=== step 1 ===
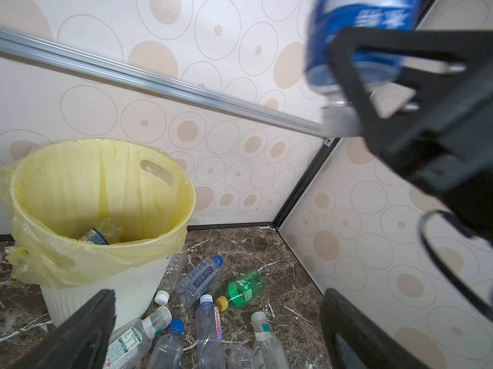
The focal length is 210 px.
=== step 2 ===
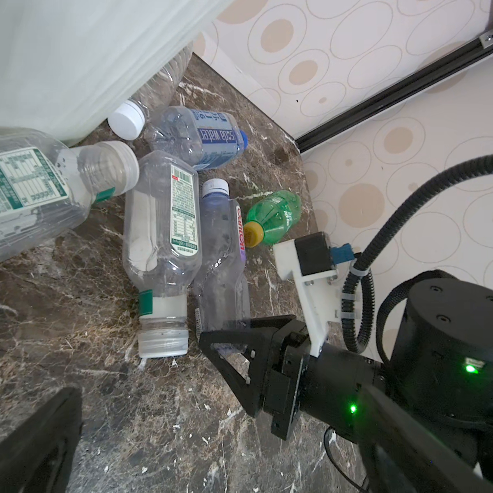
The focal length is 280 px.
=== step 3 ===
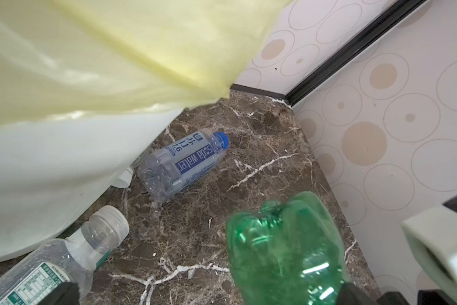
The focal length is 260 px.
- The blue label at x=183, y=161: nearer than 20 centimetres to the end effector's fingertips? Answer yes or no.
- no
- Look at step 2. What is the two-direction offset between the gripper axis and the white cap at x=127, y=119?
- For a straight-on approach to the white cap at x=127, y=119, shift the end effector 8.2 centimetres to the left and 7.1 centimetres up.
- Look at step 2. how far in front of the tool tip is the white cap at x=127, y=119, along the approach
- The fingertips would draw even with the white cap at x=127, y=119 after a forward move of 22.5 centimetres.
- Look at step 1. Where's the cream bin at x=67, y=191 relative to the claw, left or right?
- Aligning the TCP with the cream bin at x=67, y=191 requires a shift to the left.
